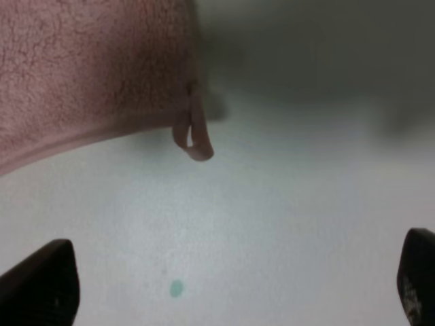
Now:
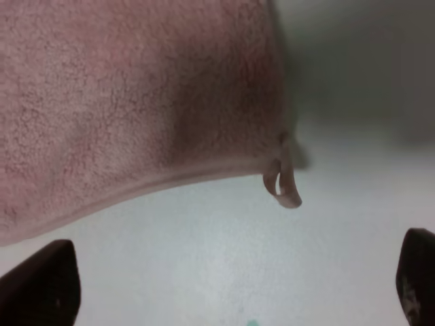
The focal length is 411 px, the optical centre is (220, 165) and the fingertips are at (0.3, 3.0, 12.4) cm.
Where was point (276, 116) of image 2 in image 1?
[182, 62]
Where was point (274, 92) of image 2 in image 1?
[177, 36]
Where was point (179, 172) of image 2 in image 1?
[82, 130]
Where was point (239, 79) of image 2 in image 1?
[138, 23]
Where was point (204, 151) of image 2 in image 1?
[108, 105]
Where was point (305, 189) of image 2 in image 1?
[220, 140]
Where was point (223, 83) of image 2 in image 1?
[123, 28]
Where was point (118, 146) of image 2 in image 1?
[11, 104]
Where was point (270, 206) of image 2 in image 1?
[183, 160]
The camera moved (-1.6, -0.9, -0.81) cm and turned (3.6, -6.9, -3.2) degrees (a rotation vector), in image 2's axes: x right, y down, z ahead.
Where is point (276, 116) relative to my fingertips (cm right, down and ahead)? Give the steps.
In image 1: (182, 62)
Lens distortion: small
Without the rotation = (182, 62) rotated by (-3.6, 6.9, 3.2) degrees = (237, 89)
Shift in x = 237 - 276 = -39 px
Pixels from centre = 237 - 220 = 17 px
Depth = (focal length * move right - pixels from centre * move ahead) / shift = (411 * (-1.6) - 17 * (-0.81)) / (-39) = (-657.6 - (-13.77)) / (-39) = -643.83 / (-39) = 16.5 cm
Right of the camera = (x - centre x) * depth / focal length = (276 - 220) * 16.5 / 411 = 2.2 cm
Down from the camera = (y - centre y) * depth / focal length = (116 - 165) * 16.5 / 411 = -2.0 cm
From the fingertips = (right, down, depth) - fingertips = (2.2, -2.0, 16.5) - (0.3, 3.0, 12.4) = (1.9, -5.0, 4.1) cm
Is that point where the fingertips would close? no
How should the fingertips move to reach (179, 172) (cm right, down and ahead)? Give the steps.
In image 1: (82, 130)
Lens distortion: small
Without the rotation = (82, 130) rotated by (-3.6, 6.9, 3.2) degrees = (137, 151)
Shift in x = 137 - 179 = -42 px
Pixels from centre = 137 - 220 = -83 px
Depth = (focal length * move right - pixels from centre * move ahead) / shift = (411 * (-1.6) - (-83) * (-0.81)) / (-42) = (-657.6 - 67.23) / (-42) = -724.83 / (-42) = 17.3 cm
Right of the camera = (x - centre x) * depth / focal length = (179 - 220) * 17.3 / 411 = -1.7 cm
Down from the camera = (y - centre y) * depth / focal length = (172 - 165) * 17.3 / 411 = 0.3 cm
From the fingertips = (right, down, depth) - fingertips = (-1.7, 0.3, 17.3) - (0.3, 3.0, 12.4) = (-2.0, -2.7, 4.9) cm
Is that point where the fingertips would close? no
